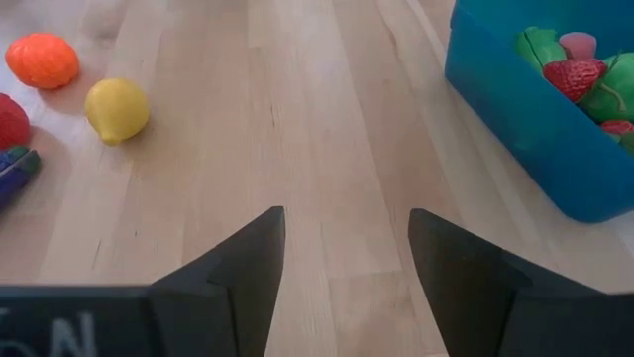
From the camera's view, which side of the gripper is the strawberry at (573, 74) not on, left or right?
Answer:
left
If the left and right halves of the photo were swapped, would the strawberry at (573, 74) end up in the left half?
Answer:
yes
